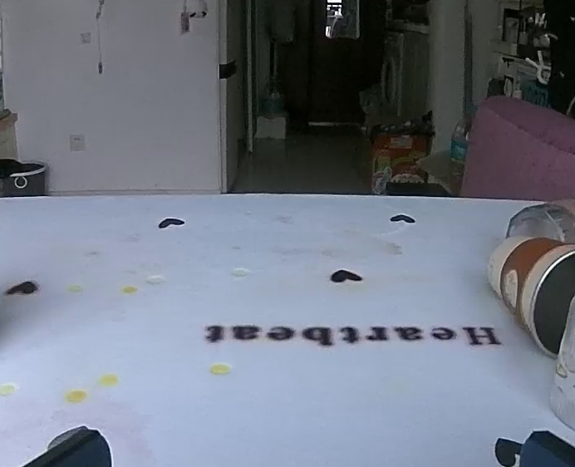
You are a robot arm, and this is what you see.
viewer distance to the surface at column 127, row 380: 15.4in
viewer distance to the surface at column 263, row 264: 22.4in
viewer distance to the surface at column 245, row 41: 140.4in
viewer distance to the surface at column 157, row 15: 110.2in
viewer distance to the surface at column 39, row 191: 115.5in
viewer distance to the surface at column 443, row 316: 18.7in
